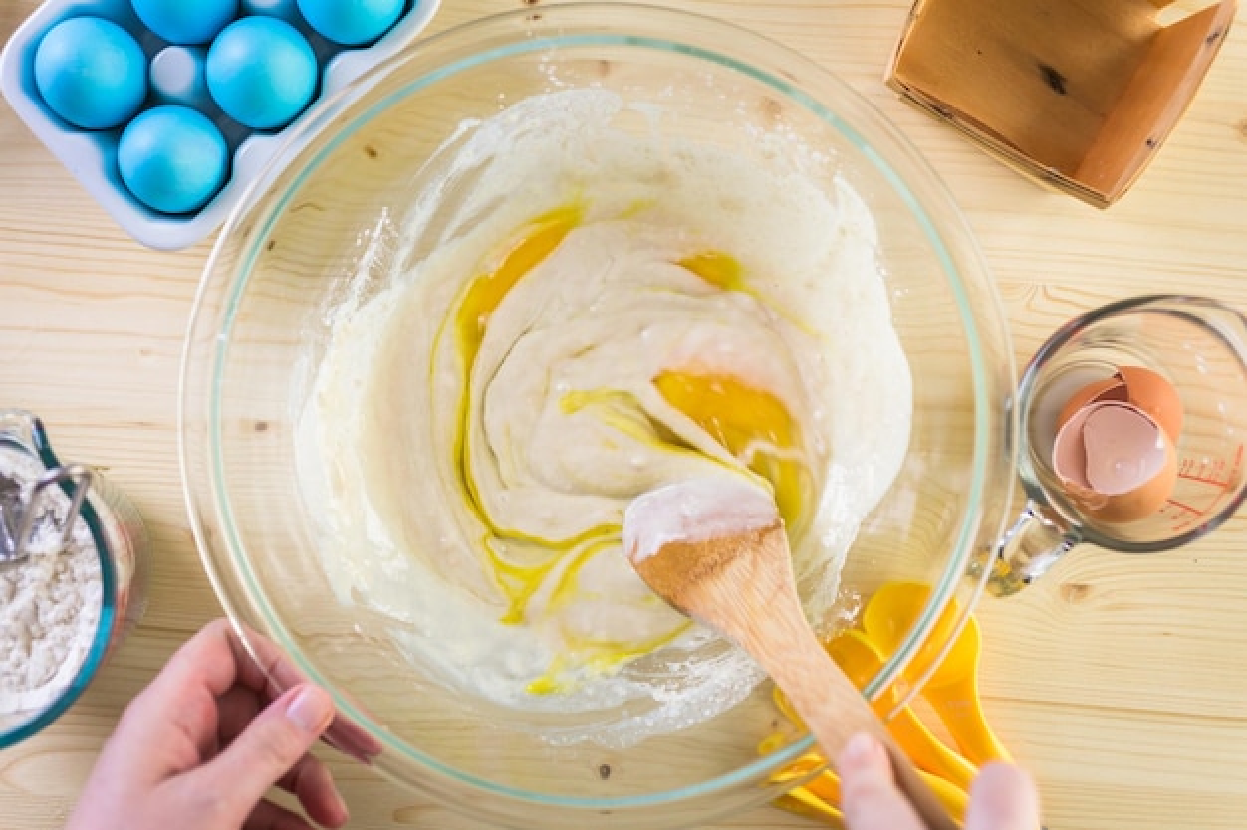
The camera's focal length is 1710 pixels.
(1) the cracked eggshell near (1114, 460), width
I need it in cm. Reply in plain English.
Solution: The cracked eggshell near (1114, 460) measures 4.4 cm across.
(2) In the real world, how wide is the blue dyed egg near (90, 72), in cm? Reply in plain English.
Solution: The estimated width of the blue dyed egg near (90, 72) is 4.4 cm.
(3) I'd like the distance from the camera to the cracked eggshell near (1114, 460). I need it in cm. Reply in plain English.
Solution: The range from the camera to the cracked eggshell near (1114, 460) is 63.9 cm.
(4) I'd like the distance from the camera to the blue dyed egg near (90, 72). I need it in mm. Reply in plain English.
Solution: The distance from the camera to the blue dyed egg near (90, 72) is 615 mm.
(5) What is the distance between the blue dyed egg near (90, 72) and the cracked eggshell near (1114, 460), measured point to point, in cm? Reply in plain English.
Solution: From the blue dyed egg near (90, 72) to the cracked eggshell near (1114, 460) it is 40.2 cm.
